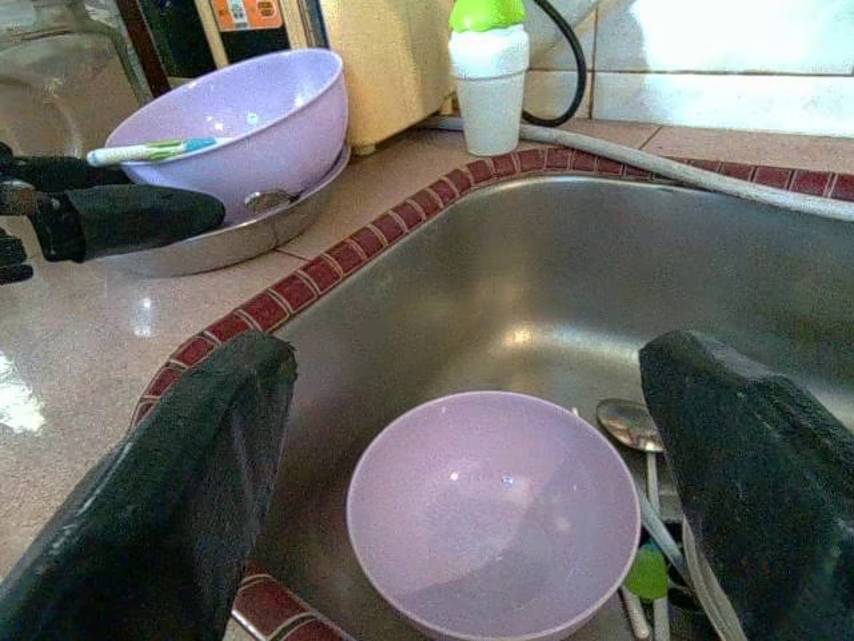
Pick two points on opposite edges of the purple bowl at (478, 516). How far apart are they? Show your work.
Real size ≈ 14.2 cm
Edge pixels: (347, 516), (639, 516)
Apparent size = 639 - 347 = 292 px
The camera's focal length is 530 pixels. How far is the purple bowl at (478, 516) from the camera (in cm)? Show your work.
Depth = focal length * real size / apparent size = 530 * 14.2 / 292 = 25.8 cm
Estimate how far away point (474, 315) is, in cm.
37.7
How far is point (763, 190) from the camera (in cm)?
29.4
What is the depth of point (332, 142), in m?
0.303
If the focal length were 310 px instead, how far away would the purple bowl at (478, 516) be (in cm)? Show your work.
Depth = focal length * real size / apparent size = 310 * 14.2 / 292 = 15.1 cm
